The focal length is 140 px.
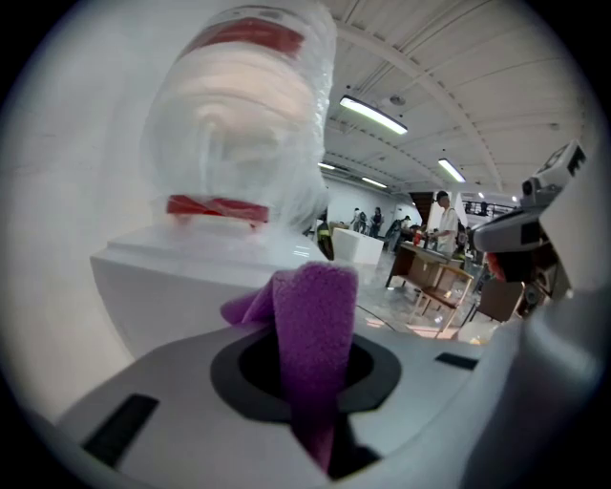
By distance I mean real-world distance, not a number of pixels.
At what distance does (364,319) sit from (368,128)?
10.697ft

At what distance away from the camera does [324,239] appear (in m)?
1.34

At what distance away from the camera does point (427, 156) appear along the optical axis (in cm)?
241.4

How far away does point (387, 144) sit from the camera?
259.4 centimetres

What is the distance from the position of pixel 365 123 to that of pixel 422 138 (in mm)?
1161

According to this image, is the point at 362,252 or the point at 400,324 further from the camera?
the point at 362,252

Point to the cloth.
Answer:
[312, 329]

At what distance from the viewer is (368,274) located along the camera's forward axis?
2402 millimetres

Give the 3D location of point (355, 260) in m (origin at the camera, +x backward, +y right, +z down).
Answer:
(-2.951, 1.100, 0.357)

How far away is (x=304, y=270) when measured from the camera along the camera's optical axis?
0.07m

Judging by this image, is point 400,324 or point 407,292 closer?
point 400,324

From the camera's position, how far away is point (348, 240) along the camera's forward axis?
3.14 meters

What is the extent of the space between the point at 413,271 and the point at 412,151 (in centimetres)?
274.4

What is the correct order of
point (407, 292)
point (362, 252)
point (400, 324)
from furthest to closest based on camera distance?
point (362, 252), point (407, 292), point (400, 324)

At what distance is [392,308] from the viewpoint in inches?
56.74

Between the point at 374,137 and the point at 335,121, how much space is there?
931 mm

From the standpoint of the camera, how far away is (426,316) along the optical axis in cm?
128.0

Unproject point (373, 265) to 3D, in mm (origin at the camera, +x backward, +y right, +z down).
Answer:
(-2942, 1526, 492)
